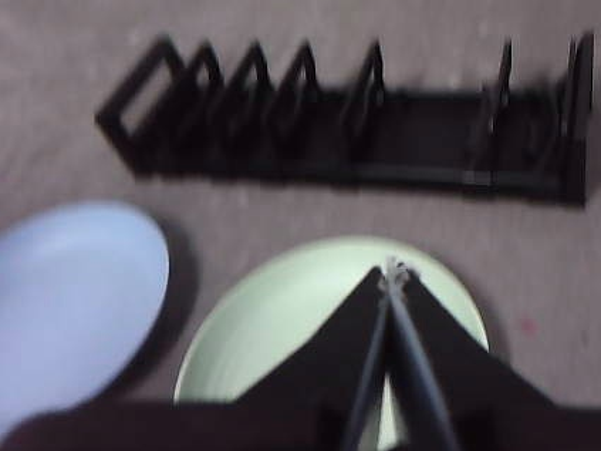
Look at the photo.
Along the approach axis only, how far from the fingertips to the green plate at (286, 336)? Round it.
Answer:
Roughly 26 centimeters.
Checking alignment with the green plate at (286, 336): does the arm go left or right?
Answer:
Left, as far as I can tell.
